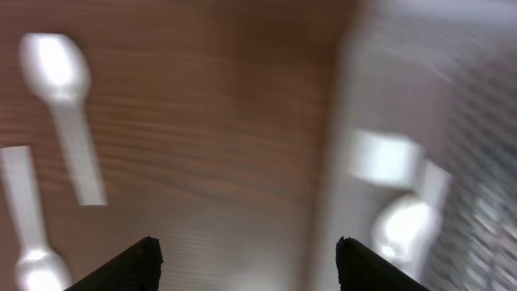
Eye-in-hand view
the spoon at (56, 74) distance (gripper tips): 0.28 metres
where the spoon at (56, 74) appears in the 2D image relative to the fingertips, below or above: above
